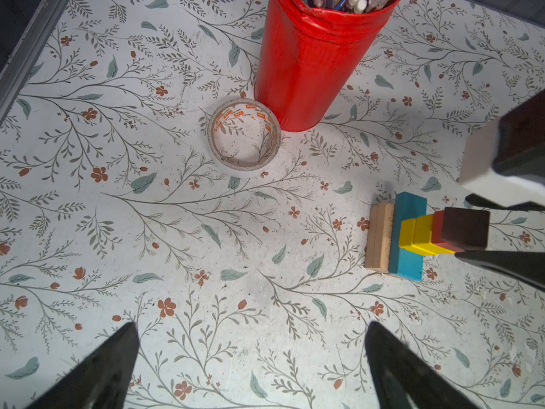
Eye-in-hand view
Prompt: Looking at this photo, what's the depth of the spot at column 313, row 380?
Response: 25.8cm

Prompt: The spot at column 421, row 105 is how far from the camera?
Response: 37.6cm

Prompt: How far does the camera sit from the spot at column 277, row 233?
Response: 28.5cm

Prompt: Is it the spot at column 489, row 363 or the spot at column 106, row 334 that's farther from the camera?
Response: the spot at column 489, row 363

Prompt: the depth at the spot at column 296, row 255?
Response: 28.4cm

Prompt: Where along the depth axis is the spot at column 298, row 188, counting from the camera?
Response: 30.3cm

